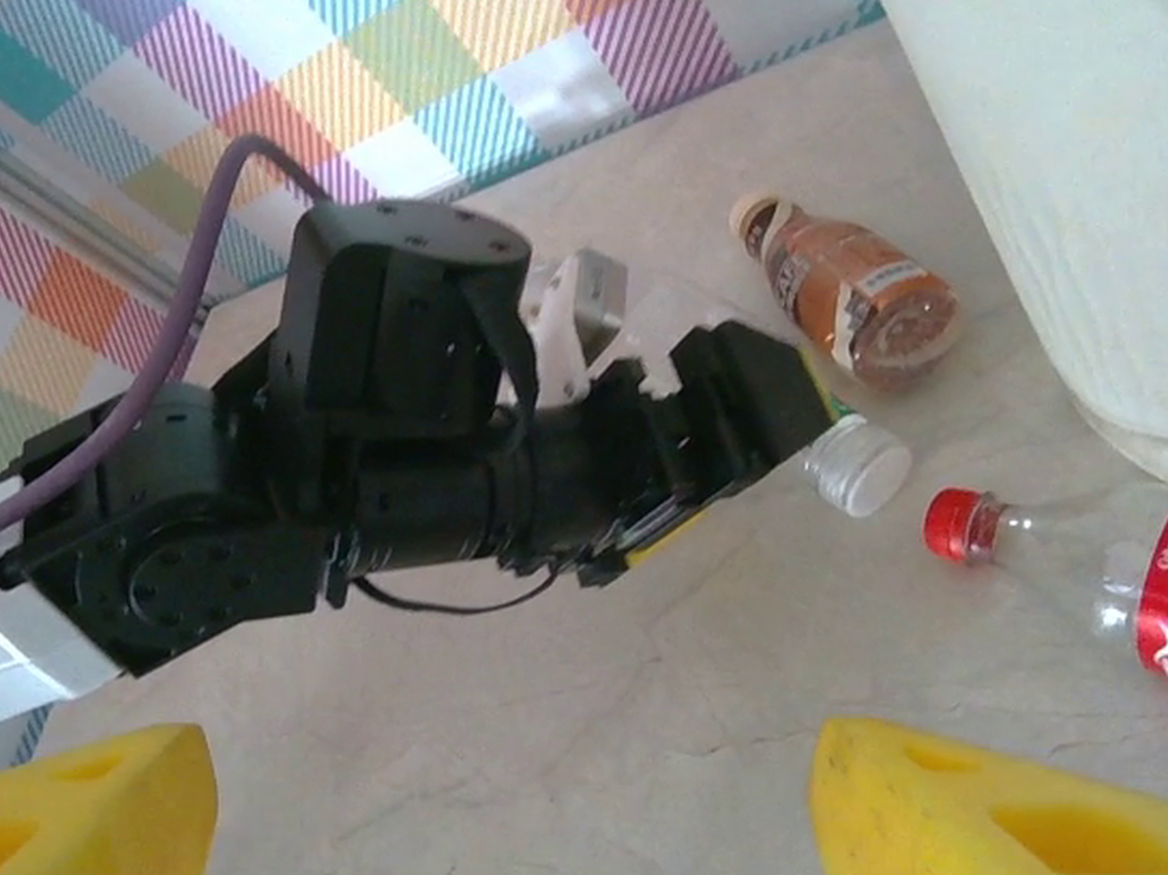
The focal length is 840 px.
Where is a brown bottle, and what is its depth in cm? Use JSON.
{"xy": [854, 299], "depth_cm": 38.6}
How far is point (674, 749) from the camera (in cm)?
40.2
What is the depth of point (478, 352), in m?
0.25
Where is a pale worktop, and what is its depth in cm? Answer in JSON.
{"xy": [678, 788], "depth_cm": 39.2}
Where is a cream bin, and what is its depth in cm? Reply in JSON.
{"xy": [1042, 166], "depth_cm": 19.9}
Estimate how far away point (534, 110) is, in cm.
69.8
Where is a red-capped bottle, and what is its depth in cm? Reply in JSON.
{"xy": [1031, 562], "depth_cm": 34.6}
